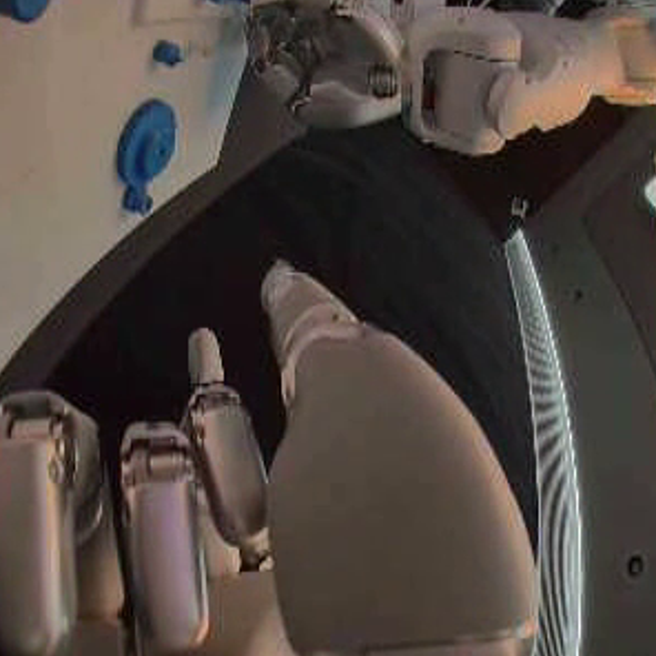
Prompt: Report the depth value at the point at (x=544, y=526).
Response: 104 cm

Prompt: The point at (x=369, y=211): less than 55 cm from camera? (Y/N)
Response: N

Prompt: What margin of depth does the point at (x=400, y=205) have over the point at (x=85, y=229)?
Response: 132 cm

Prompt: Is the point at (x=488, y=428) less than 200 cm from the camera? (Y/N)
Response: Y

Prompt: What is the distance between the point at (x=488, y=428) and the point at (x=413, y=282), measured point to point?
Response: 58 cm

Prompt: distance camera the point at (x=484, y=353)
Response: 134 cm

